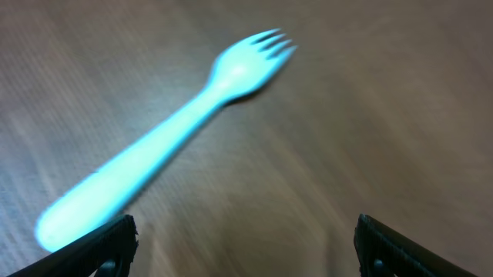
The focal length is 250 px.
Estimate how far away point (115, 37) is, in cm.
13.6
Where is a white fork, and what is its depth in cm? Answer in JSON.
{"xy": [245, 65], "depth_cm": 13.8}
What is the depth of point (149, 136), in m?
0.127
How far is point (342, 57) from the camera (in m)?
0.159
